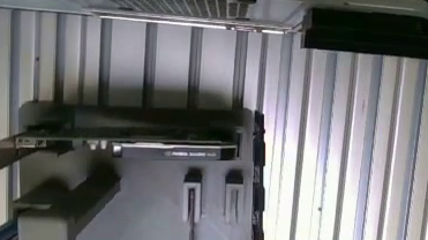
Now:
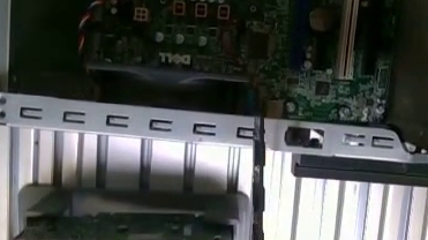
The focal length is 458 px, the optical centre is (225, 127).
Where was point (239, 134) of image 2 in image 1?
out of view
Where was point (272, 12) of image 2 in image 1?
out of view
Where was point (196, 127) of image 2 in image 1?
out of view
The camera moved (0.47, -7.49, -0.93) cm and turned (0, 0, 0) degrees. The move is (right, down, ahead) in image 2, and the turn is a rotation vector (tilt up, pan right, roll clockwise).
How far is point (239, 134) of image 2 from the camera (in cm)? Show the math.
In image 1: out of view, so can't triangulate
Estimated depth ≈ 23.0 cm
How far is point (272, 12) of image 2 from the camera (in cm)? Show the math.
In image 1: out of view, so can't triangulate
Estimated depth ≈ 37.7 cm
